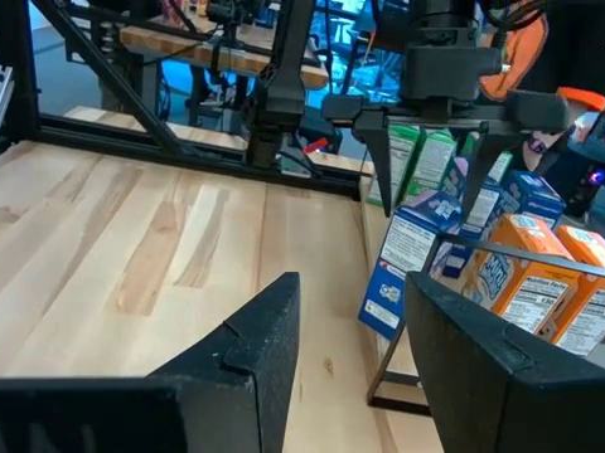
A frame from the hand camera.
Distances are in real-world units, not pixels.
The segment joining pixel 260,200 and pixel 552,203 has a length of 0.39 m.
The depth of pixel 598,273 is 0.28 m.
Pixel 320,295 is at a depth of 0.47 m.
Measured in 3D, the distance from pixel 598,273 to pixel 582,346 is 0.10 m.
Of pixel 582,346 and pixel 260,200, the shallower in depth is pixel 582,346.
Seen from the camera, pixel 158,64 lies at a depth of 1.60 m.
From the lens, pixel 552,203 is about 0.42 m away.
